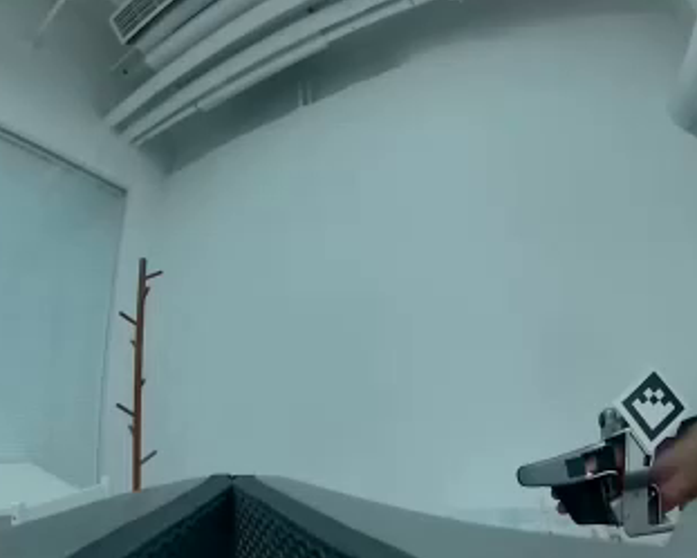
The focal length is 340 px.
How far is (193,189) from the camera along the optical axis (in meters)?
1.912

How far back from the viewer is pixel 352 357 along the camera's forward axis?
132.2 cm

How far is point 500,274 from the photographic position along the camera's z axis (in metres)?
1.240

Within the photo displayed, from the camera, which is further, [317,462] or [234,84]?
[234,84]

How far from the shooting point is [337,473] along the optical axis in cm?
119.5

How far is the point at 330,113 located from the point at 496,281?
3.693 feet

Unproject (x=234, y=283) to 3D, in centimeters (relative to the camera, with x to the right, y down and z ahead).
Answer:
(-55.5, 1.7, 160.8)

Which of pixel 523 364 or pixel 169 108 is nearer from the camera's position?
pixel 523 364

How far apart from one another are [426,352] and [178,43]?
181.9 cm

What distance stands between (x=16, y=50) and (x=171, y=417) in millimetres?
2241

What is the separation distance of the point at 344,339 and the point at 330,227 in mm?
495

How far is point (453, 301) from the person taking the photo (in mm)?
1267

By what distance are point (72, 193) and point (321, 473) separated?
1.833 meters

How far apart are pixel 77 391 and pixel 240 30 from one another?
6.360ft

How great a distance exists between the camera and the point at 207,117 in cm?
208.8

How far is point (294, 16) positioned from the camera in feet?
4.712

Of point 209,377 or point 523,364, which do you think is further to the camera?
point 209,377

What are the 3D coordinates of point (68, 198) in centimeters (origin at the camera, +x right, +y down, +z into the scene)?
(-140.0, -47.2, 133.1)

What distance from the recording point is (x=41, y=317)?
1.104 m

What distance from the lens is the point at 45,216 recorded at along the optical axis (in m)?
1.195

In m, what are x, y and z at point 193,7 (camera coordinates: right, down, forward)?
(-0.620, -1.342, 1.297)
